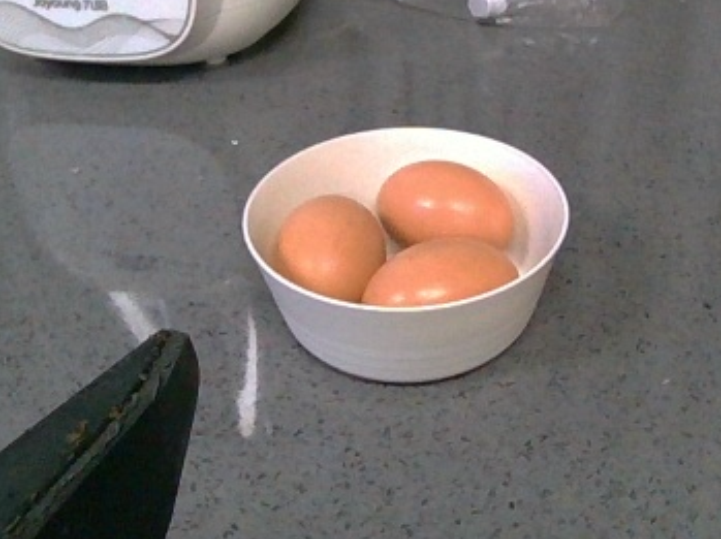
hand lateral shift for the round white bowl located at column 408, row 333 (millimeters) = 21 left
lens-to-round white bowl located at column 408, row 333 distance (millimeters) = 261
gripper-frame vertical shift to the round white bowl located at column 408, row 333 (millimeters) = 106 down
